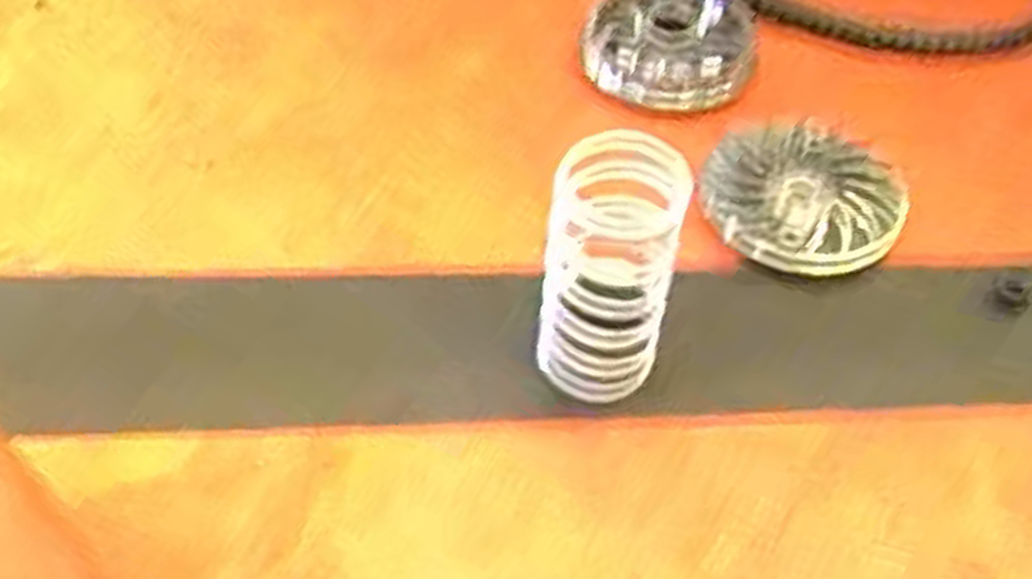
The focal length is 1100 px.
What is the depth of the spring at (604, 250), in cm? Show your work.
Edge pixels: (636, 130), (577, 400)
Physical span ≈ 12.8 cm
Span in the image = √((636 − 577)² + (400 − 130)²) = 276 px
Depth = focal length × physical span / span in the image = 1100 × 12.8 / 276 = 51.0 cm
